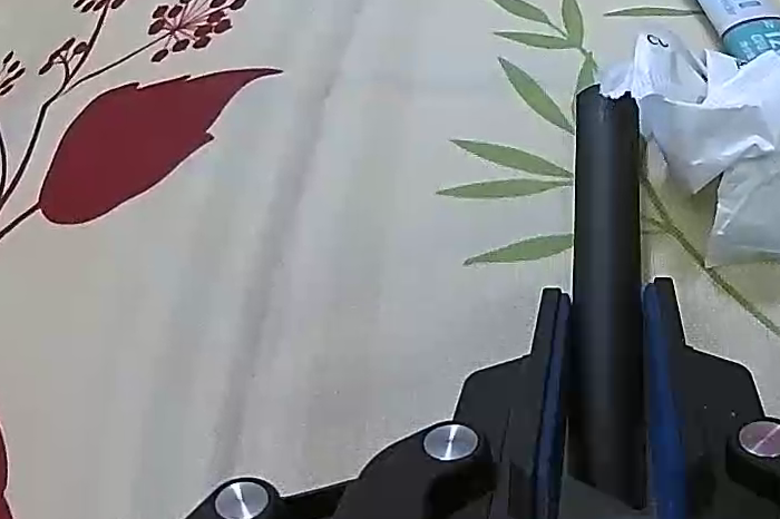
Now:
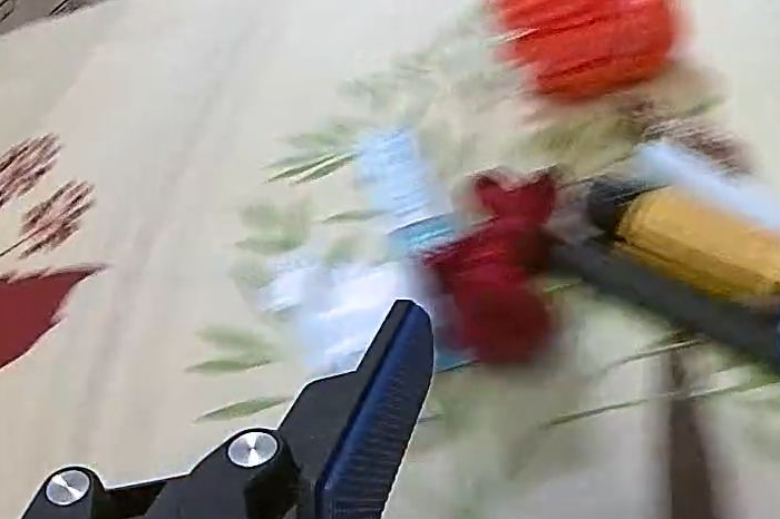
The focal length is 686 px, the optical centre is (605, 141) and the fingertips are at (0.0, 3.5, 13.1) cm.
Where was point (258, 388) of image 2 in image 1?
[557, 221]
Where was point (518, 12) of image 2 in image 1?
out of view
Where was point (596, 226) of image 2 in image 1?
out of view
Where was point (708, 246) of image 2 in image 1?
out of view
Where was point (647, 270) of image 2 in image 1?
out of view
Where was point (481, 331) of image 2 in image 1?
out of view
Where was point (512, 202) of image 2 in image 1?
out of view
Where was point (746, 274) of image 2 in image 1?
out of view
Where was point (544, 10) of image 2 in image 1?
out of view
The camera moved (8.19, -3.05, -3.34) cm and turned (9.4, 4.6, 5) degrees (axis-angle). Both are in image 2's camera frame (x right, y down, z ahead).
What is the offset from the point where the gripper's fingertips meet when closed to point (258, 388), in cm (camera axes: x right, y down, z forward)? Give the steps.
In image 1: (557, 221)
Lens distortion: too large to triangulate
Depth ≈ 17.2 cm
Right of the camera ≈ -10.1 cm
Down from the camera ≈ 7.2 cm
Offset = (right, down, depth) - fingertips = (-10.1, 7.2, 17.2) - (0.0, 3.5, 13.1) = (-10.1, 3.7, 4.1) cm
If I closed now, would that point be between the fingertips? no
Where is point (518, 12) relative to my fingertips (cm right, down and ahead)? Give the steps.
In image 1: out of view, so can't triangulate
Depth ≈ 23.5 cm
Right of the camera = (x - centre x) × depth / focal length = (518 - 605) × 23.5 / 686 = -3.0 cm
Down from the camera = (y - centre y) × depth / focal length = (12 - 141) × 23.5 / 686 = -4.4 cm
Offset = (right, down, depth) - fingertips = (-3.0, -4.4, 23.5) - (0.0, 3.5, 13.1) = (-3.0, -7.9, 10.4) cm
If I closed now, would that point be between the fingertips? no
